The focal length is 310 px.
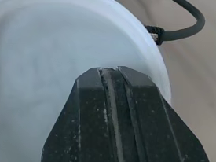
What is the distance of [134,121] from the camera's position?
0.066 m

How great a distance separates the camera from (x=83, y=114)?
0.217ft

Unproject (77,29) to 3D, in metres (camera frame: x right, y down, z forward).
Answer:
(-0.011, -0.018, 0.109)

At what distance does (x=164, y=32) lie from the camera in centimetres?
26.5

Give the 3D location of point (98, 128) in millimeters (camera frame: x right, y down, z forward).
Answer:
(-2, 10, 64)

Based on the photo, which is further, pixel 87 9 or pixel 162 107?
pixel 87 9

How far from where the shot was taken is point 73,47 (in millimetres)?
111

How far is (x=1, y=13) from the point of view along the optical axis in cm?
10.1

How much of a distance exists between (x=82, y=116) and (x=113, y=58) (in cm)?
4.6

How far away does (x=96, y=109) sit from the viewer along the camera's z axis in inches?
2.67

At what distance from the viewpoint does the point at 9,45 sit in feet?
0.351

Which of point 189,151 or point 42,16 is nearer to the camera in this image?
point 189,151

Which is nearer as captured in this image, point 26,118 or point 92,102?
point 92,102

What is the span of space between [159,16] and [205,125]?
0.336 feet

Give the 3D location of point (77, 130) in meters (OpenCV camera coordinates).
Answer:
(-0.006, 0.010, 0.064)

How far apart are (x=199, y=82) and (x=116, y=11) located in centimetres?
17.9

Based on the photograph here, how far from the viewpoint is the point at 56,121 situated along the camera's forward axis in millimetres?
68

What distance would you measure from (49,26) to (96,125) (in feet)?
0.181

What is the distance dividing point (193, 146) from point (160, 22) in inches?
8.93

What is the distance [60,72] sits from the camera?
0.111 meters
